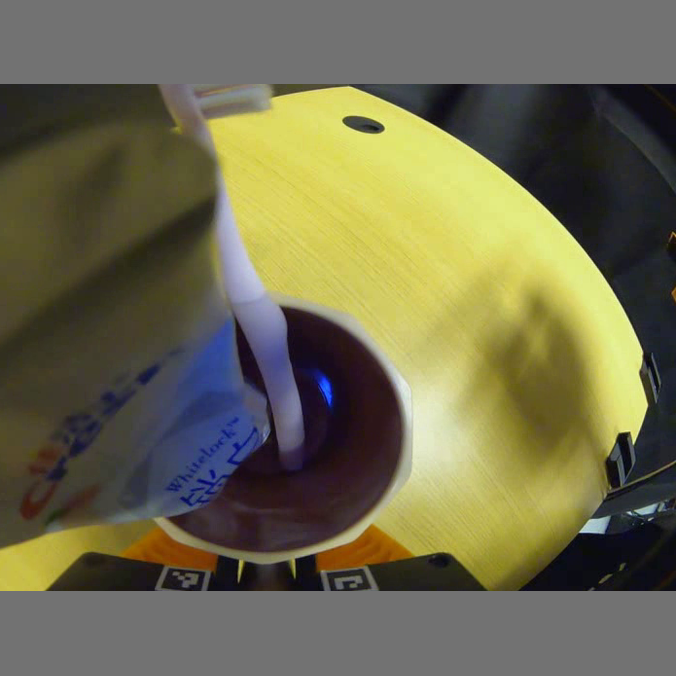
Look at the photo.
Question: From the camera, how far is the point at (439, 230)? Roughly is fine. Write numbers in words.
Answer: Eleven inches.

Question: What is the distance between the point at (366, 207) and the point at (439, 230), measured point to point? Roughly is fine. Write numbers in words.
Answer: Three inches.

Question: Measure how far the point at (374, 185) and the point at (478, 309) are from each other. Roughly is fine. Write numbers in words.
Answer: Six inches.

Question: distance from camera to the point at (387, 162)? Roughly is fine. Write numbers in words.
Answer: Eleven inches.

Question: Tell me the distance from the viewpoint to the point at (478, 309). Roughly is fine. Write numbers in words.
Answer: Ten inches.

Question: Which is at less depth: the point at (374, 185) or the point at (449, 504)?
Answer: The point at (449, 504).

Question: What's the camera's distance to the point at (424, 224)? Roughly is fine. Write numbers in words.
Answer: Eleven inches.

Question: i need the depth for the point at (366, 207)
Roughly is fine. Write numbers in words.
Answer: Ten inches.

